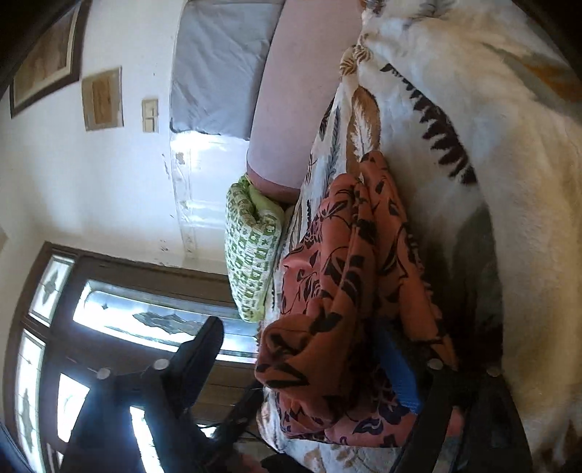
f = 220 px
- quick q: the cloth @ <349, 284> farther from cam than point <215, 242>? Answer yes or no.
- No
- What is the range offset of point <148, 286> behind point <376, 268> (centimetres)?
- Approximately 115.9 cm
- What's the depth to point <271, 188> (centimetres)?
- Approximately 71.9 cm
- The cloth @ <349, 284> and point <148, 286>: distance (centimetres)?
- Approximately 158.9 cm
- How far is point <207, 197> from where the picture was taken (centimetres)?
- Approximately 109.9 cm
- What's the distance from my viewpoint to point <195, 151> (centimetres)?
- Approximately 87.7 cm
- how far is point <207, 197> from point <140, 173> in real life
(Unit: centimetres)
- Approximately 42.4 cm
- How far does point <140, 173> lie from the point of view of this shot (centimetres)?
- Approximately 93.5 cm
